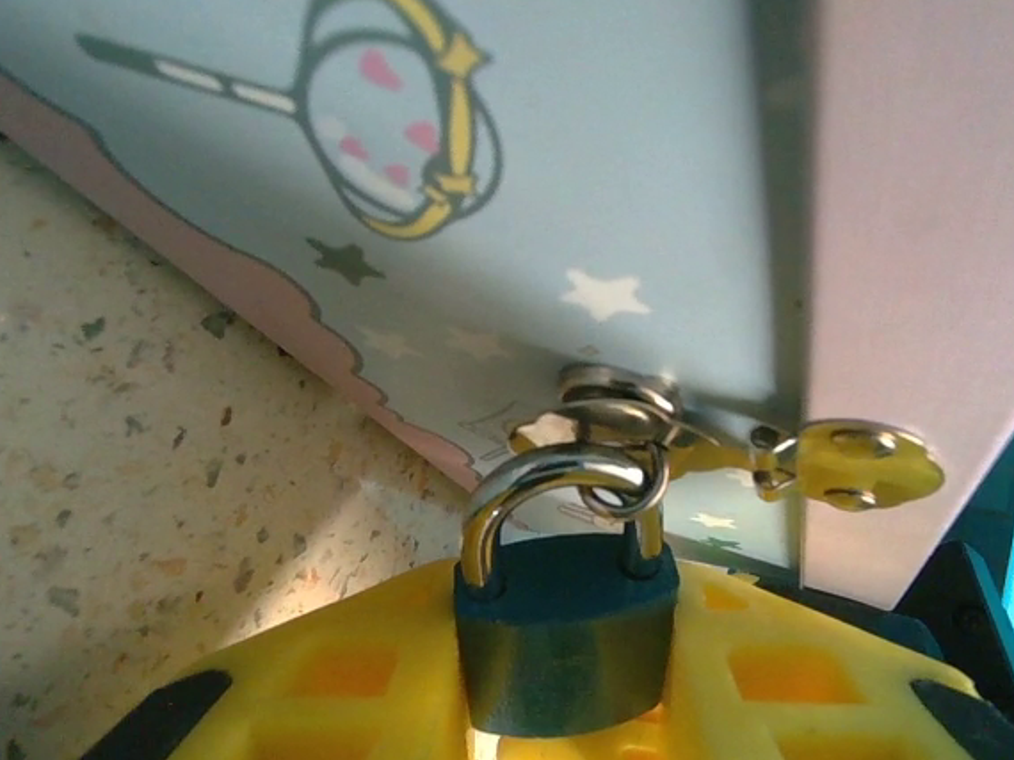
Of the two, the padlock and the pale blue tin, the one nearest the camera is the pale blue tin.
The actual distance between the pale blue tin @ (575, 152) and the padlock @ (561, 641) is close to 5.1cm.
Measured across, the padlock comes to 2.5cm.
